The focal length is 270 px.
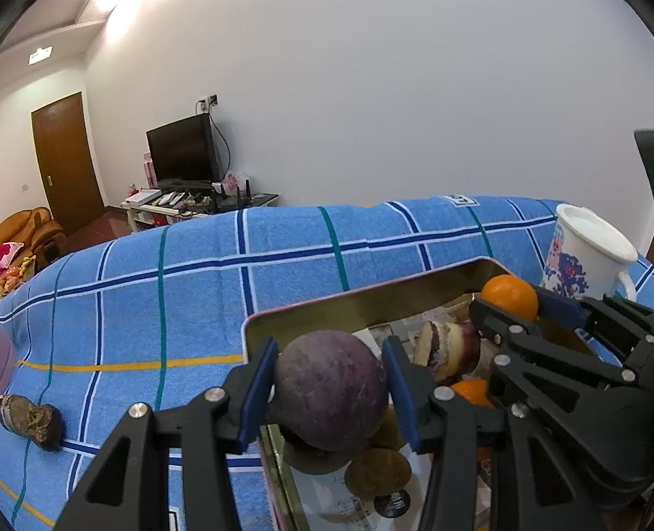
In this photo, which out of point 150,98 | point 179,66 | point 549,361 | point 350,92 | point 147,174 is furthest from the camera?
point 147,174

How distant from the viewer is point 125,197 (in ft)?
8.36

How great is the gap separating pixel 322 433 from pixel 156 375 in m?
0.15

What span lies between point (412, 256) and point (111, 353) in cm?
28.1

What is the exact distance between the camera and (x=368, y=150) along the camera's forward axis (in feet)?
3.64

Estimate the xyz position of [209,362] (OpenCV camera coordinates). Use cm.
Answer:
(-8.7, 7.1, 17.7)

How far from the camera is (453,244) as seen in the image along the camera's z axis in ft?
0.76

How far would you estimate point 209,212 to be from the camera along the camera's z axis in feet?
4.26

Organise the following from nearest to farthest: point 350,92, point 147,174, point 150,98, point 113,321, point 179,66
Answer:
point 113,321 → point 350,92 → point 179,66 → point 150,98 → point 147,174

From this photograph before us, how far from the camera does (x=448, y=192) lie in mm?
1031

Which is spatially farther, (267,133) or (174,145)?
(174,145)

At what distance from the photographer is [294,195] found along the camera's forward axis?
1424mm

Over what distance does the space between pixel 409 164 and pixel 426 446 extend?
1.15m

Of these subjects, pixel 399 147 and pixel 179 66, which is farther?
pixel 179 66

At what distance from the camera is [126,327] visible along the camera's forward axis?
183 millimetres

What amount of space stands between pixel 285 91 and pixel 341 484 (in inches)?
56.08

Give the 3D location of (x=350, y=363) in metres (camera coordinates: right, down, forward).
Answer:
(0.008, 0.034, 0.089)

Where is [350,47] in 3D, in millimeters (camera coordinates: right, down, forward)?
(98, -941, 873)

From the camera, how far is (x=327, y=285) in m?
0.21

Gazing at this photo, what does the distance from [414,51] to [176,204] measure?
1.54 metres

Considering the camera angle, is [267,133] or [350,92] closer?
[350,92]

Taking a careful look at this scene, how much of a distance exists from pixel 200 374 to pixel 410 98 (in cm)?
113.4

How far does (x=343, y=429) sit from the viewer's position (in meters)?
0.08
